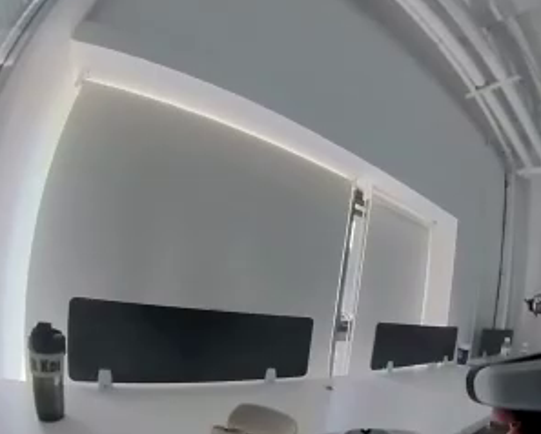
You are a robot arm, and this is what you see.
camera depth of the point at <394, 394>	0.8 m.
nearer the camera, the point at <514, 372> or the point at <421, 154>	The point at <514, 372>.
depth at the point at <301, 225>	1.3 m.
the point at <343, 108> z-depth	1.4 m.
